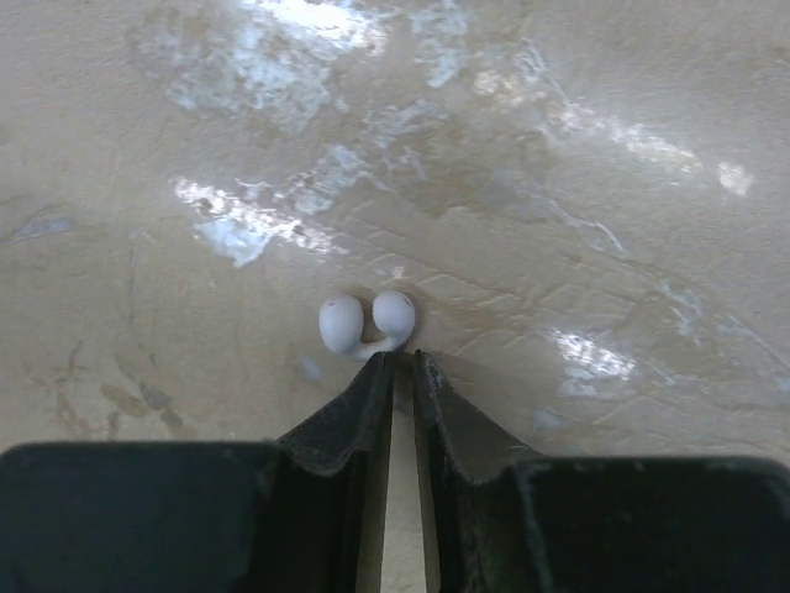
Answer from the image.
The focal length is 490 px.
> How far does the small white earbud at <341, 320> sit from the gripper fingertips?
2.2 centimeters
